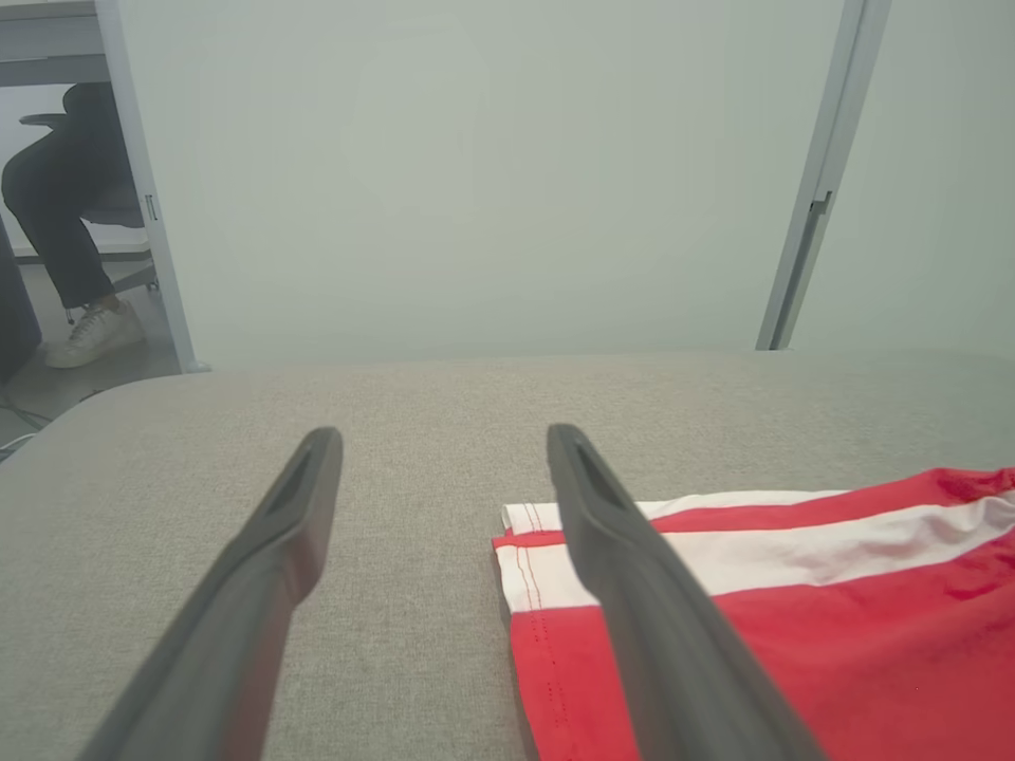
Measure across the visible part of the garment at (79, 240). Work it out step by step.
Real span ≈ 47.6 cm
Edge pixels: (54, 129), (94, 300)
Span in the image = √((94 - 54)² + (300 - 129)²) = 176 px
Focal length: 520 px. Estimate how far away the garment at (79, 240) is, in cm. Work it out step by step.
Distance = focal length × real span / span in the image = 520 × 47.6 / 176 = 140.6 cm
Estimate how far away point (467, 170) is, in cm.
74.5
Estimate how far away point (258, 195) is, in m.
0.744
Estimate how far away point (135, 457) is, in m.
0.382
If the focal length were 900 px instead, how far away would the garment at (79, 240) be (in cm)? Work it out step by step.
Distance = focal length × real span / span in the image = 900 × 47.6 / 176 = 243.4 cm
